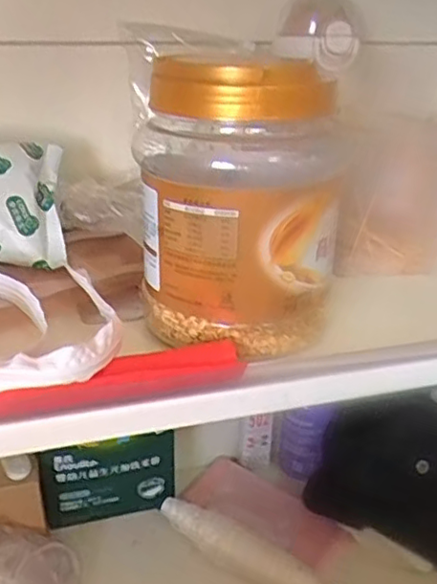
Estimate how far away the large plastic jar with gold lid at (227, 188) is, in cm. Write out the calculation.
Endpoints: (242, 56), (244, 359)
Real size ≈ 19.0 cm
Size in the image = √((244 - 242)² + (359 - 56)²) = 303 px
Focal length ≈ 610 px
Depth = focal length × real size / size in the image = 610 × 19.0 / 303 = 38.3 cm
